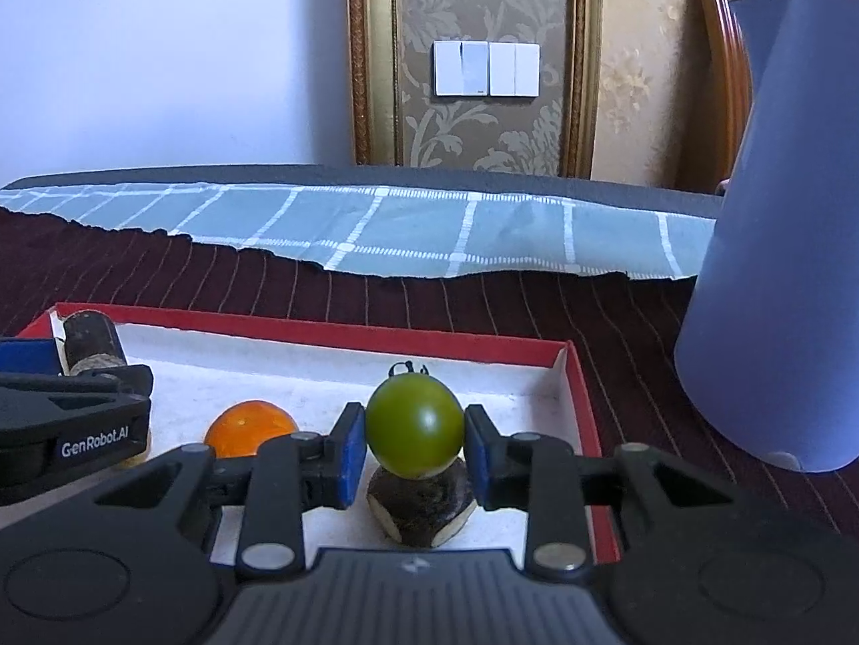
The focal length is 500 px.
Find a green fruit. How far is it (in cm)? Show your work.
Location: (413, 424)
Opposite edges: (376, 388), (451, 463)
Span in the image = √((451 - 376)² + (463 - 388)²) = 106 px
Actual span ≈ 2.9 cm
Depth = focal length · actual span / span in the image = 500 · 2.9 / 106 = 13.7 cm
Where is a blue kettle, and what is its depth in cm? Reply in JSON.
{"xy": [817, 301], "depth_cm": 16.4}
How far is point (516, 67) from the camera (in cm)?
73.5
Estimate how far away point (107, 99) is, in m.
0.771
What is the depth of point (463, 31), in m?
0.705
